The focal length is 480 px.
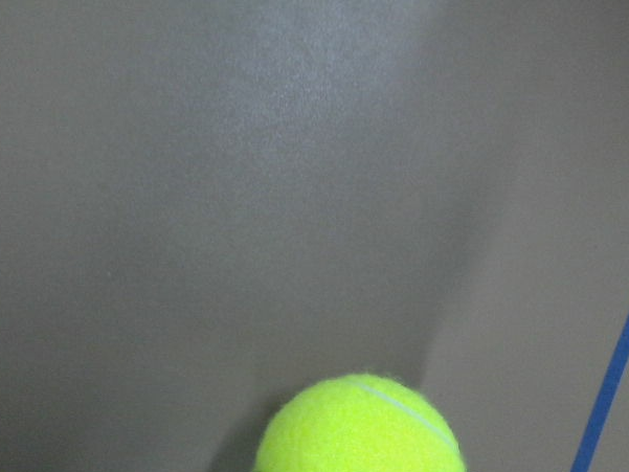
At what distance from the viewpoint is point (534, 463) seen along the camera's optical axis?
8.50 inches

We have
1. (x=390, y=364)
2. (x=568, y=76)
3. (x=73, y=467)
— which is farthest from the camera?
(x=568, y=76)

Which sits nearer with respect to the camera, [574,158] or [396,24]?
[396,24]

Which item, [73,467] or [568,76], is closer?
[73,467]

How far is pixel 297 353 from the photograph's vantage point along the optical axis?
0.18 m

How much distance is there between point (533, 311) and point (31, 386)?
20.1cm

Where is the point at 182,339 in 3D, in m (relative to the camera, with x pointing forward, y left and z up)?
(0.173, 0.047, -0.037)

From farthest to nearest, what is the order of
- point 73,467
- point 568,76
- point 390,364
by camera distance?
point 568,76
point 390,364
point 73,467

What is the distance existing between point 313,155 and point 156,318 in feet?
0.27

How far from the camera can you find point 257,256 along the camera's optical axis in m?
0.18

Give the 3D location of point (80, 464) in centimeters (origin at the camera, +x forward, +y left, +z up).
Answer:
(16.3, 7.9, -7.7)

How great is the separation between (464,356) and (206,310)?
111 mm

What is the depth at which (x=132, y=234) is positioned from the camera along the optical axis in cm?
16.8

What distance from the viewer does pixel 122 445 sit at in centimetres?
16.7

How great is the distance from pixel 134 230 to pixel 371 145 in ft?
0.31

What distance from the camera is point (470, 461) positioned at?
20.6 cm

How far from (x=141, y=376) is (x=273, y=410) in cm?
5.0

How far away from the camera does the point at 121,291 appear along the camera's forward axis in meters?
0.17

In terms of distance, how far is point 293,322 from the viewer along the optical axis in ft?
0.61

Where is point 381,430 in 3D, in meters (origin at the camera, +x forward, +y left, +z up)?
(0.145, -0.020, -0.058)

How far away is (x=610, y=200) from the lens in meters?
0.23

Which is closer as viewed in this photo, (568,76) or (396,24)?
(396,24)

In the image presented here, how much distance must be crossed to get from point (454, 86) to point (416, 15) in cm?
3.4
